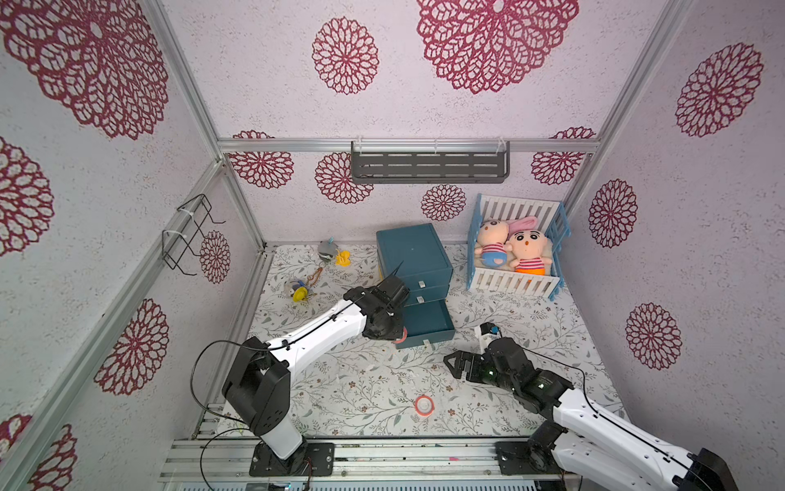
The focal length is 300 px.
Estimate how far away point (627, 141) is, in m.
0.879
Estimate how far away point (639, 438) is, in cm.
47.1
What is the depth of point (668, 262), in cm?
75.2
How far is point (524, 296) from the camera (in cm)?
107.6
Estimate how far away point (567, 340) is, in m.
0.971
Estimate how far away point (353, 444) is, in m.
0.788
